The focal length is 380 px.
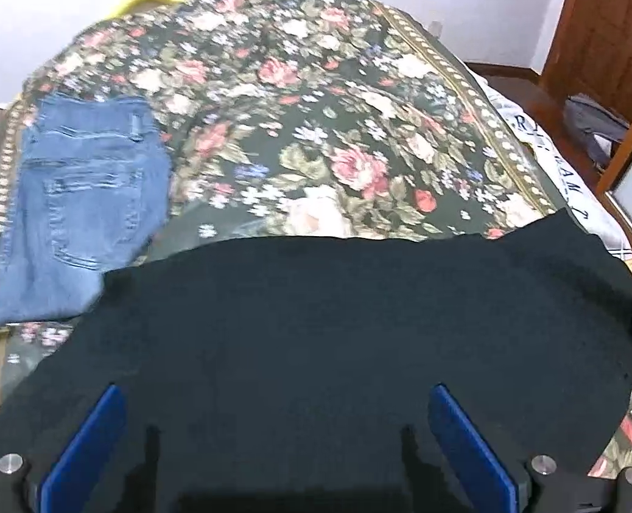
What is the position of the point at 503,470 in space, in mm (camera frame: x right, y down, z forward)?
(44, 47, 67)

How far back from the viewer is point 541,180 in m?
0.423

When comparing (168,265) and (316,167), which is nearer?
(168,265)

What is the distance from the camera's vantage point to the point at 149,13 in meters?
0.571

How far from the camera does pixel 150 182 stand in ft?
1.298

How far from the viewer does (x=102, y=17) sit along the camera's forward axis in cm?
98.8

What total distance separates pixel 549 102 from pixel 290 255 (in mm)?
2321

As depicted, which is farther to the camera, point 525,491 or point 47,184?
point 47,184

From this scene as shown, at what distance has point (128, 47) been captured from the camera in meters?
0.504

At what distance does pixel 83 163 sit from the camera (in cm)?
38.8

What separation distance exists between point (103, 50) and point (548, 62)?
2.377 m

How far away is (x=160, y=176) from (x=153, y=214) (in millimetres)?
90

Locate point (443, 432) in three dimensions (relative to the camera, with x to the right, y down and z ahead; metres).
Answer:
(0.041, 0.053, 0.102)

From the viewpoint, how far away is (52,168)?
36.4cm

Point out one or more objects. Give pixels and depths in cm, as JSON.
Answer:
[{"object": "bed", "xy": [276, 89], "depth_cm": 39.8}, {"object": "black pants", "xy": [337, 314], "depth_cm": 19.0}]

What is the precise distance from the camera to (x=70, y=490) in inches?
2.37

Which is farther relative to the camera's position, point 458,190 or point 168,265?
point 458,190

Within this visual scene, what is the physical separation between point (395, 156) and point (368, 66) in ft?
0.800
